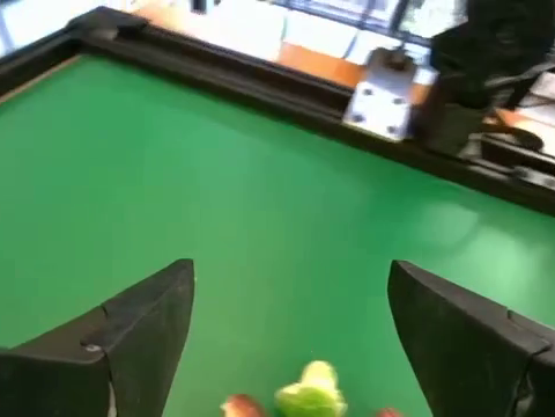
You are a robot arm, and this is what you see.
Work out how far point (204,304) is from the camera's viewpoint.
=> 20.6 centimeters.
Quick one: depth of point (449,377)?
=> 8.1 centimeters.
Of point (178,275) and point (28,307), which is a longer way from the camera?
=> Point (28,307).
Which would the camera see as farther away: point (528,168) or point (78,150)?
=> Point (528,168).
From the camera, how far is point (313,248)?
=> 24.7 centimeters.
